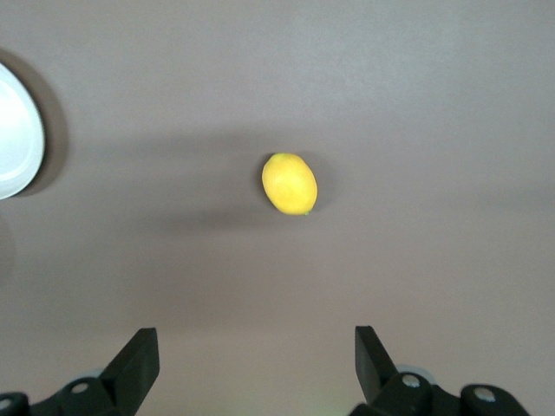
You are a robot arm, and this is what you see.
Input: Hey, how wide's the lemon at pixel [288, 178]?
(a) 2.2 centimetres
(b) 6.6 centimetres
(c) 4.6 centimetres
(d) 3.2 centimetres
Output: (b) 6.6 centimetres
